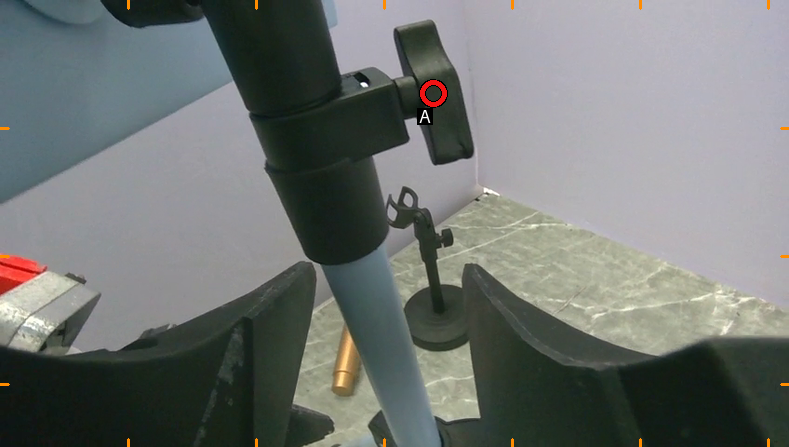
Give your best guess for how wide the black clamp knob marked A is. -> Somewhere near 0.6 in.
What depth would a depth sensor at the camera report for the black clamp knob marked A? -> Close to 3.8 in.
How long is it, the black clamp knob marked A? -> 1.4 in, roughly.
